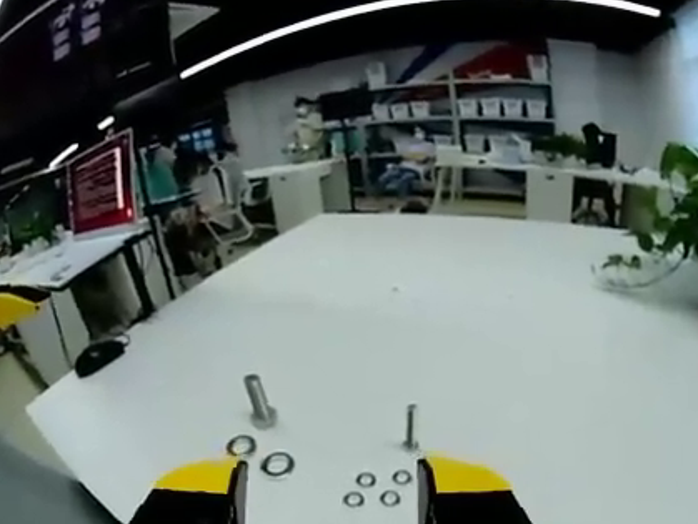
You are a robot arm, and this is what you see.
Quick one: the surface at (x=159, y=494) nearer the lens than the surface at (x=132, y=185)?

Yes.

Quick one: the surface at (x=360, y=60) nearer the lens than the surface at (x=497, y=401)?

No.

Quick one: the surface at (x=357, y=346) nearer the lens than the surface at (x=467, y=188)?

Yes.

Compute the depth of the surface at (x=47, y=275) in camera coordinates.

56.7 cm.

